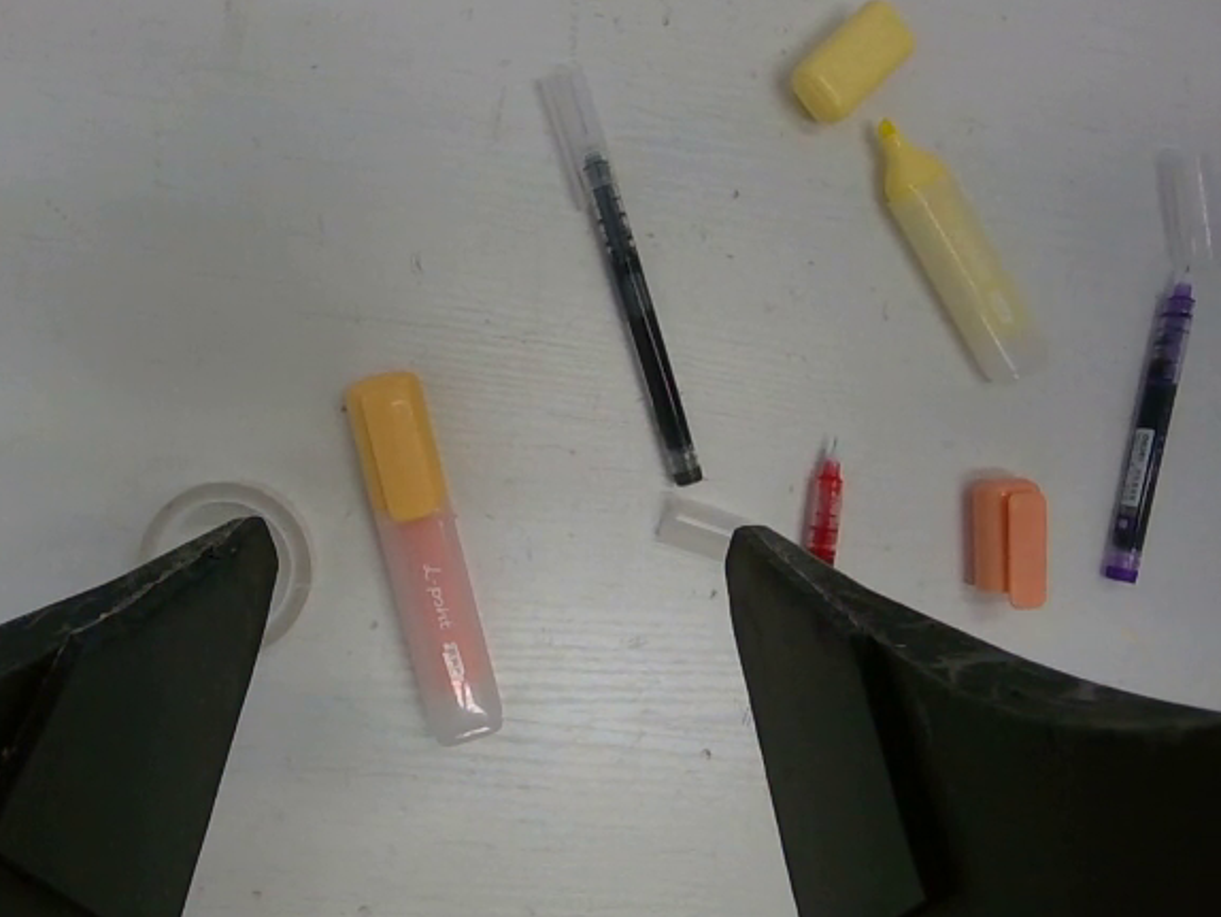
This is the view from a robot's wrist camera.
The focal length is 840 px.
How wide do my fingers need to spread to hold the yellow highlighter at (932, 211)? Report lengths in m. No need to be exact. Digits only.
=> 0.02
Tell me the width of the orange highlighter at (388, 413) in the real world. Report lengths in m. No need to be exact. Digits only.
=> 0.02
i need the depth for the yellow highlighter at (932, 211)
Report lengths in m. No need to be exact. Digits only.
=> 0.29
The orange highlighter at (388, 413) — real length? Report lengths in m. No need to be exact. Digits only.
=> 0.12
